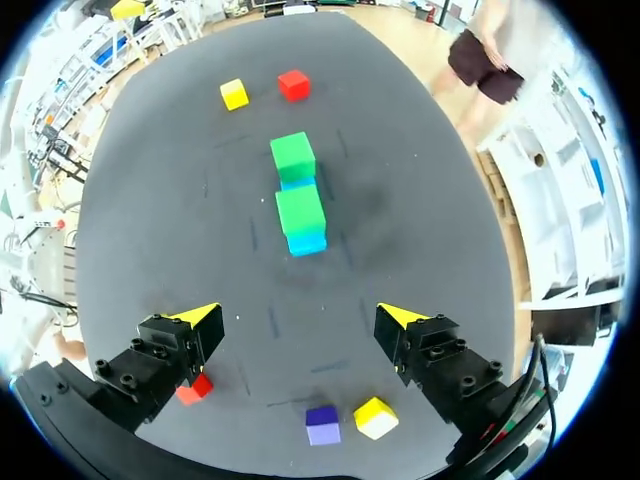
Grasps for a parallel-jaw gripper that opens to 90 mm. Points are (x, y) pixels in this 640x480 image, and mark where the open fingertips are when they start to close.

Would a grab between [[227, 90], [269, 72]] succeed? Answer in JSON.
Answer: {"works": false, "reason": "misses"}

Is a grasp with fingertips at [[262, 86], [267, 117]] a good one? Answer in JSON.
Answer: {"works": false, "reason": "misses"}

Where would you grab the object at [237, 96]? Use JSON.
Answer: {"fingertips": [[219, 105], [252, 91]]}

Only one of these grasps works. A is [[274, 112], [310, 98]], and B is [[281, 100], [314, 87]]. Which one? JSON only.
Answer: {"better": "B", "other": "slips"}

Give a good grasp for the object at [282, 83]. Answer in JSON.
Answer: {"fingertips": [[277, 97], [310, 83]]}

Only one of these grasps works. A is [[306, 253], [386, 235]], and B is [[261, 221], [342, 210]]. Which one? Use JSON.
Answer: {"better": "B", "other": "slips"}

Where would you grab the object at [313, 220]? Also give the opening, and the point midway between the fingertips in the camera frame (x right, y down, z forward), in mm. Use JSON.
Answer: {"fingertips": [[273, 232], [334, 218]], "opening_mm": 52, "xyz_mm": [-2, -6, 173]}

